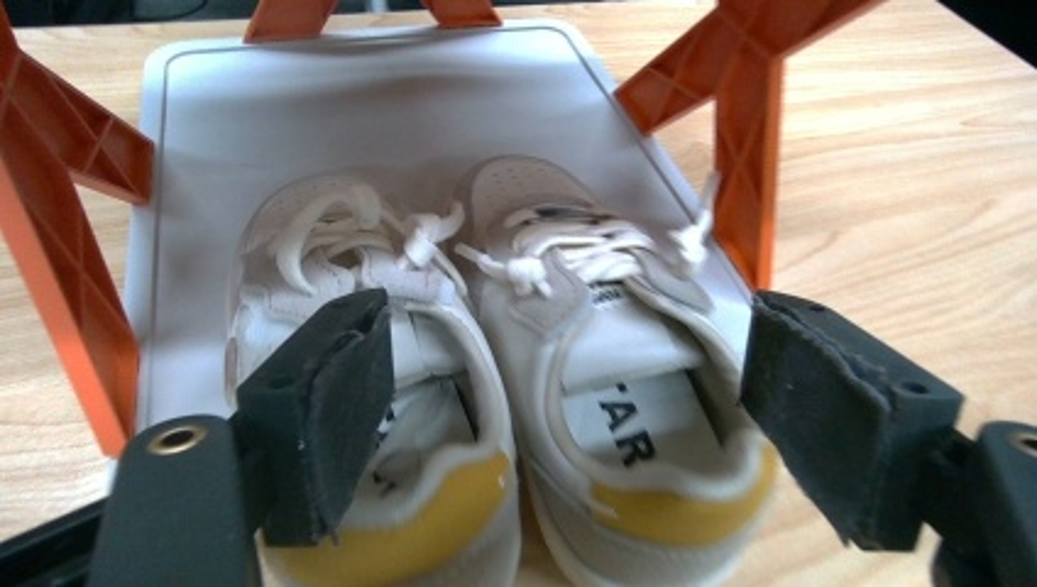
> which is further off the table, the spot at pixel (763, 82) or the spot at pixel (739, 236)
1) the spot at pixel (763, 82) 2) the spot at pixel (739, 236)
1
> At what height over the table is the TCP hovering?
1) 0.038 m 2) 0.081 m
2
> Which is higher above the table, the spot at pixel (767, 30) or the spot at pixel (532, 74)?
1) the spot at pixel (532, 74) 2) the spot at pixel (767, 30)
2
